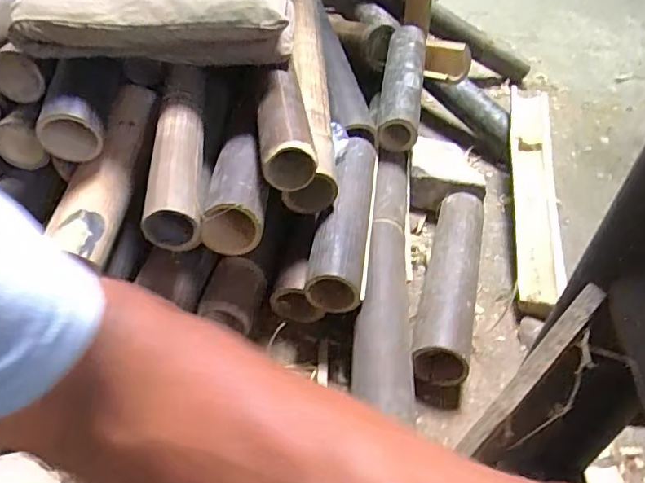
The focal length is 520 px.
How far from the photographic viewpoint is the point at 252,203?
52.0 cm

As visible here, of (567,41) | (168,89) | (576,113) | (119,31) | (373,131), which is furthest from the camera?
(567,41)

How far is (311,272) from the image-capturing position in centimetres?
55.5

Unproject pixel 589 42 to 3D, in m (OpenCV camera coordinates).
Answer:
(0.659, -0.491, 1.295)

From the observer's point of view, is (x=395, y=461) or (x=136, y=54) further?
(x=136, y=54)

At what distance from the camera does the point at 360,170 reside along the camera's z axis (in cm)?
67.8

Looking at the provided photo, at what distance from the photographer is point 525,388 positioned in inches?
11.38

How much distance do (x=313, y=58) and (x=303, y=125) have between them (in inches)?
9.99

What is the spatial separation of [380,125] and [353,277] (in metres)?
0.277

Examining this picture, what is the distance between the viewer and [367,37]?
92.9 cm

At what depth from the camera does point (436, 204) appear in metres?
0.786

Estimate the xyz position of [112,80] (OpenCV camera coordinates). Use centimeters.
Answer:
(-25.0, -19.2, 62.3)

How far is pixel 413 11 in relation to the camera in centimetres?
115.4

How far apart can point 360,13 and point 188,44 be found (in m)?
0.626

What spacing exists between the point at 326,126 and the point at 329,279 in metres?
0.213

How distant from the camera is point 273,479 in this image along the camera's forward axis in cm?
18.2

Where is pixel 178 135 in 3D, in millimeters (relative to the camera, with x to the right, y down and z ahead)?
(-151, -111, 549)

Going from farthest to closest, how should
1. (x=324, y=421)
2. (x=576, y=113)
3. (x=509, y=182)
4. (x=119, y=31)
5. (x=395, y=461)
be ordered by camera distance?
1. (x=576, y=113)
2. (x=509, y=182)
3. (x=119, y=31)
4. (x=324, y=421)
5. (x=395, y=461)

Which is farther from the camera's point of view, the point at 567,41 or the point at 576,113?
the point at 567,41

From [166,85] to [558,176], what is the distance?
0.737 meters

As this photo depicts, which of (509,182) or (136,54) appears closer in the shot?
(136,54)

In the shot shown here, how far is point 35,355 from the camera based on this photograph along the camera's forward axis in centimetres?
19.2

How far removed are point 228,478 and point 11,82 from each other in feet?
2.118
